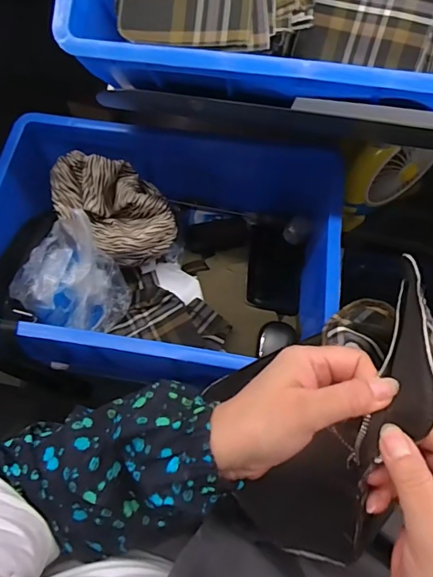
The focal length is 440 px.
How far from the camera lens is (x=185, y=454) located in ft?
0.94

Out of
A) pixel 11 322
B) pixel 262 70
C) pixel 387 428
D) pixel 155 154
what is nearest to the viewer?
pixel 387 428

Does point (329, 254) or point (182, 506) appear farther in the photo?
point (329, 254)

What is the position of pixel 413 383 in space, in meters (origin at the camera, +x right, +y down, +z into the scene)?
(0.121, 0.058, 0.279)

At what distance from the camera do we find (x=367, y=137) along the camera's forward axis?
2.613 feet

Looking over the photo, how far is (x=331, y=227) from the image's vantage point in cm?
60.8

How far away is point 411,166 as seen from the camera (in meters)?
0.84

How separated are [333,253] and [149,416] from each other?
382 millimetres

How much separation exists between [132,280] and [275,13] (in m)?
0.46

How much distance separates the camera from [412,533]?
0.25m

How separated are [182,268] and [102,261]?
0.15m

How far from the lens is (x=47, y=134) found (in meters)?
0.71

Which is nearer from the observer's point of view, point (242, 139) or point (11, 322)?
point (11, 322)

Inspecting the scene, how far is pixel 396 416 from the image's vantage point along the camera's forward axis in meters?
0.28

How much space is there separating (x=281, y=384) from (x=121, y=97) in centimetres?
52.3

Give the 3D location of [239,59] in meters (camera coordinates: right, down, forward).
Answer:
(0.022, -0.226, 0.422)

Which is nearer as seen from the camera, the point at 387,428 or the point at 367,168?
the point at 387,428

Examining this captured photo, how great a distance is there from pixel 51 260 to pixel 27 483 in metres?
0.37

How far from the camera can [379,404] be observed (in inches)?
11.07

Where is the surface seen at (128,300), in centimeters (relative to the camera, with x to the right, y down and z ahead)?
(-14.4, 1.9, 71.5)

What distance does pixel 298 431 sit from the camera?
0.904 ft

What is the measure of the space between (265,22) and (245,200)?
0.40 m

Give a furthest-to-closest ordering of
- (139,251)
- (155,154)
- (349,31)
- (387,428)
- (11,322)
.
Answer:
1. (155,154)
2. (139,251)
3. (11,322)
4. (349,31)
5. (387,428)
